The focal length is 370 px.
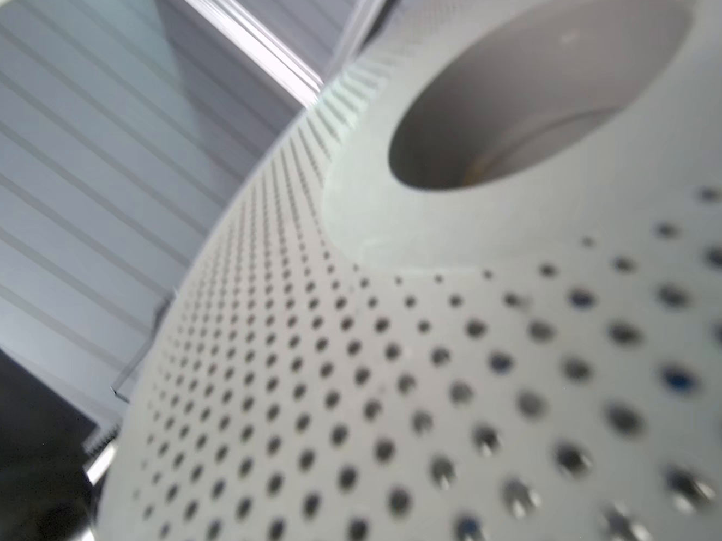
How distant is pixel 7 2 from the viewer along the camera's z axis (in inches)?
22.87

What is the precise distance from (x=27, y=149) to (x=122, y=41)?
9.34 inches

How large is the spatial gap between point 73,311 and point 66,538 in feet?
1.705

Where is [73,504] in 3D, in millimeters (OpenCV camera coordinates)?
(-110, 84, 151)

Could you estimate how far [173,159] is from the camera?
2.105ft

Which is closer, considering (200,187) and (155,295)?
(155,295)

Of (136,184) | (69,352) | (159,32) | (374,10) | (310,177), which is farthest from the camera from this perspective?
(159,32)

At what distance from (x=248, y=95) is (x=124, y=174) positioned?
26.3 centimetres

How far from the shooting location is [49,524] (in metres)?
0.148

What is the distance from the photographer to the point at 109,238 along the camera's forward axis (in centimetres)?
59.1

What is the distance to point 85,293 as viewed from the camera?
0.571 metres

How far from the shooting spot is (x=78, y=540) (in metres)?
0.149

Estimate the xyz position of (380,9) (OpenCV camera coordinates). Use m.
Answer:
(0.029, -0.353, 0.503)

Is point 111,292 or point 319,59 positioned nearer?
point 111,292

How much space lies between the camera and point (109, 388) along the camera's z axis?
56.7 centimetres

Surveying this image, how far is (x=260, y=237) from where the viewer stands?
4.39 inches

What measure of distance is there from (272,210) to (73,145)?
66.4 centimetres

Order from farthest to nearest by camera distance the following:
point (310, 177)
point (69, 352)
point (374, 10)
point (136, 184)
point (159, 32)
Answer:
1. point (159, 32)
2. point (136, 184)
3. point (69, 352)
4. point (374, 10)
5. point (310, 177)

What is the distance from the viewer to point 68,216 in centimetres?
57.5

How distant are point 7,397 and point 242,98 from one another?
670 mm

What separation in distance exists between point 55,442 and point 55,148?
0.616m

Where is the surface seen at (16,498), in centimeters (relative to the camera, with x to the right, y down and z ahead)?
(-11.8, 7.3, 13.5)

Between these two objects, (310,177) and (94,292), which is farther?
(94,292)
